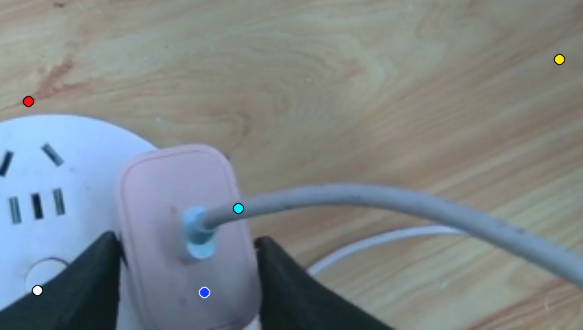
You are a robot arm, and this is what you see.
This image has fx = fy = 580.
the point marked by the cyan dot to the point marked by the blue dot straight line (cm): 2.1
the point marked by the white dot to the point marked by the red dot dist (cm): 11.0
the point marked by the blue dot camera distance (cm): 12.8
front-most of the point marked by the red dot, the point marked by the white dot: point marked by the white dot
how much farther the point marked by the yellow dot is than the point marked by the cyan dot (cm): 12.4
